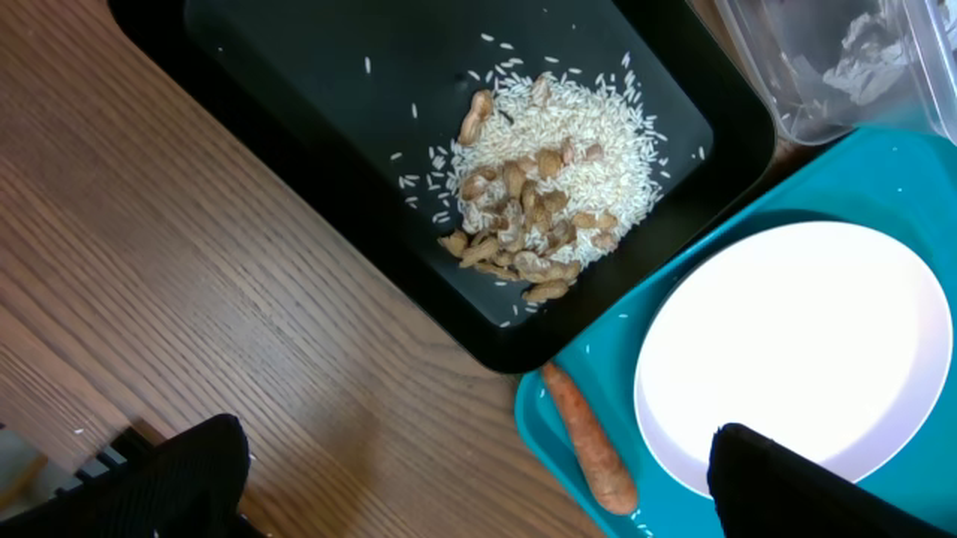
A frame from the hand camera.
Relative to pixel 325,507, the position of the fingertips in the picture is higher.
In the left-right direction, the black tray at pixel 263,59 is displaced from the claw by 11.0 cm to the left.
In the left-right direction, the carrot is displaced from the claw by 7.7 cm to the right.
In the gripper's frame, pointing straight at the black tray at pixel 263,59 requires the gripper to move up.
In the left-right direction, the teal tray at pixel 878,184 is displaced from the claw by 22.6 cm to the right.
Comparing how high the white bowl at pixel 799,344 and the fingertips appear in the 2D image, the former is higher.
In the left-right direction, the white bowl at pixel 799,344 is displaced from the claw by 19.8 cm to the right.
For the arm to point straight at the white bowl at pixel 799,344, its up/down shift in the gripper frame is 10.1 cm down.
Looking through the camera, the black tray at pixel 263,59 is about 24.7 cm away.
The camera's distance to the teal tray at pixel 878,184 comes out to 27.2 cm.
